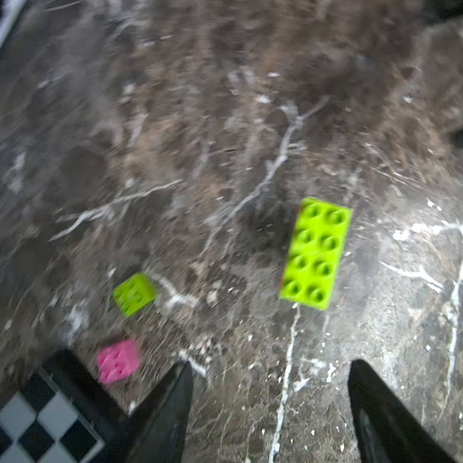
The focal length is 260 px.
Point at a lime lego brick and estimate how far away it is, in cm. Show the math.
Pixel: (322, 224)
Edge pixels: (302, 303), (328, 203)
Apparent span = sqrt((328 - 302)^2 + (303 - 203)^2) = 103 px
Actual span: about 6.3 cm
Distance from the camera = focal length * actual span / apparent span = 260 * 6.3 / 103 = 15.9 cm
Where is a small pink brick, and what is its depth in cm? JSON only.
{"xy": [118, 361], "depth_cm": 27.8}
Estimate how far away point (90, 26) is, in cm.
32.6
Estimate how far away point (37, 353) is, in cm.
30.4
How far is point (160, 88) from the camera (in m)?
0.316
